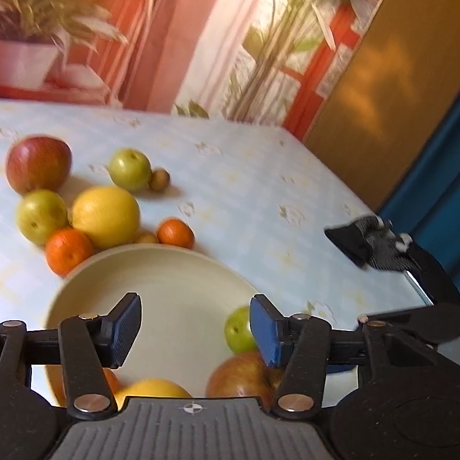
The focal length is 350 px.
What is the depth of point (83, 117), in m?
0.48
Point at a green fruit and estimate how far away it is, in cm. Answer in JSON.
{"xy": [42, 209], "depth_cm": 26.7}
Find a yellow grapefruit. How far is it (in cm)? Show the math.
Pixel: (106, 212)
Edges: (71, 219), (139, 215)
Apparent span = √((139 − 71)² + (219 − 215)²) = 68 px
True span ≈ 6.1 cm
Depth = focal length × true span / apparent span = 350 × 6.1 / 68 = 31.4 cm
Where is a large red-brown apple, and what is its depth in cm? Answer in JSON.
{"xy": [39, 161], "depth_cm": 29.8}
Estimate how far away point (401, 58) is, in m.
0.68
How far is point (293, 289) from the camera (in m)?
0.36
